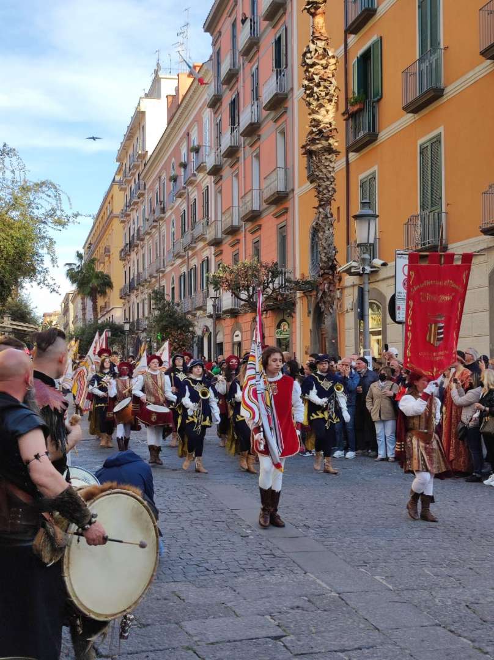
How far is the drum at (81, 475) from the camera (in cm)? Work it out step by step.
Endpoints: (67, 469), (99, 485)
Physical size ~ 22.5 cm
Apparent size = sqrt((99 - 67)**2 + (485 - 469)**2) = 36 px
Focal length ~ 830 px
Depth = focal length * physical size / apparent size = 830 * 22.5 / 36 = 518.8 cm
